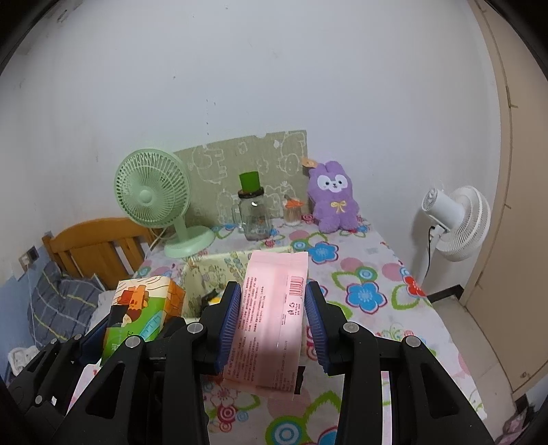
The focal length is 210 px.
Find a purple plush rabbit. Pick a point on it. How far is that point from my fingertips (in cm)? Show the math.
Where the fingertips would meet: pixel (274, 292), depth ≈ 12.9 cm
Purple plush rabbit: pixel (329, 186), depth ≈ 57.5 cm
Ahead = object depth − fingertip depth = 57.5 − 12.9 = 44.6 cm
Right of the fingertips ≈ 16.2 cm
Down from the fingertips ≈ -17.5 cm
Straight-line distance = √(ahead² + right² + down²) = √(44.6² + 16.2² + (-17.5)²) = 50.6 cm
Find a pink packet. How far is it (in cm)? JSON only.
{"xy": [263, 359], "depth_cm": 9.6}
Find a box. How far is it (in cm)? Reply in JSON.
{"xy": [143, 303], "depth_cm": 10.9}
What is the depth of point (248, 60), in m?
0.473
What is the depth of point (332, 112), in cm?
55.8
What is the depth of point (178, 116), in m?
0.548
